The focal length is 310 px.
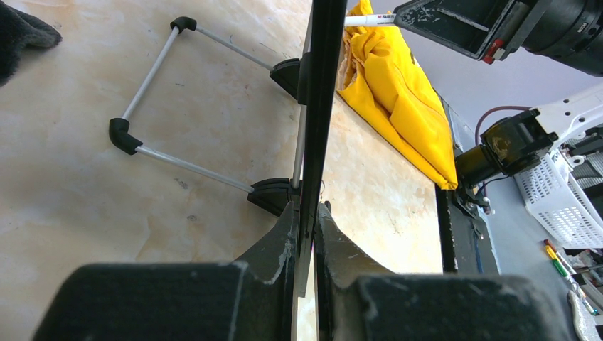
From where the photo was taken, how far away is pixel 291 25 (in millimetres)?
439

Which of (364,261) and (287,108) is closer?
(364,261)

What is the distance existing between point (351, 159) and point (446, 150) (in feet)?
0.71

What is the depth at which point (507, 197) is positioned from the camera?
75.0 centimetres

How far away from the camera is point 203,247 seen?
0.649ft

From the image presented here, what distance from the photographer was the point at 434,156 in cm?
47.0

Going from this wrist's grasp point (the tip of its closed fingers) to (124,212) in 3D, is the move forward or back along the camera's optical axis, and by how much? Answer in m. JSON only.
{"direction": "forward", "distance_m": 0.028}

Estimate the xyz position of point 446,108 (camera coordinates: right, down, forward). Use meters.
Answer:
(0.359, -0.160, 0.785)

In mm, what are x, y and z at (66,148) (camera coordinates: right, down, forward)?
(-137, -13, 174)

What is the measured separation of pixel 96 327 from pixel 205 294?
11mm

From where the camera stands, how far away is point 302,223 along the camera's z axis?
11.9 cm

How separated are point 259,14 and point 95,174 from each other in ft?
0.99

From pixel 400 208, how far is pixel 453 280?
371mm

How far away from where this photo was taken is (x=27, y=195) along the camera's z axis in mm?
152

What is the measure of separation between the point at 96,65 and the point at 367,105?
0.32 metres

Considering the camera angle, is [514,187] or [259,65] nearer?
[259,65]

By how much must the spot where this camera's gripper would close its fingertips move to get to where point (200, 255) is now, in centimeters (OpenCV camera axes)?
(-6.7, 3.4, 4.4)

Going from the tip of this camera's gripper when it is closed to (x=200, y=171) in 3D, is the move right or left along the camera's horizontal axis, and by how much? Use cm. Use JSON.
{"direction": "left", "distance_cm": 7.6}

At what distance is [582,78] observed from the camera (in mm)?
698

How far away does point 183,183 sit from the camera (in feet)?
0.69

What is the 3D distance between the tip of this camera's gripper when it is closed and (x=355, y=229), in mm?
170

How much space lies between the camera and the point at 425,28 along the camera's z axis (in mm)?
273

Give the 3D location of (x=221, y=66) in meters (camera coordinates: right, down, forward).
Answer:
(-0.082, -0.100, 0.295)

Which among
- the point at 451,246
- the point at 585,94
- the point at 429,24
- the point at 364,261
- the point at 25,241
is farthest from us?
the point at 585,94

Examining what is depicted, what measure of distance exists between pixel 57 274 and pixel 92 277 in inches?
5.97

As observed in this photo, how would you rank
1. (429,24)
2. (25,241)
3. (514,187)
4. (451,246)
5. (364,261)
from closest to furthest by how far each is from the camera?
(364,261)
(25,241)
(429,24)
(451,246)
(514,187)

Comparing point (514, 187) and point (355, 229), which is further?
point (514, 187)
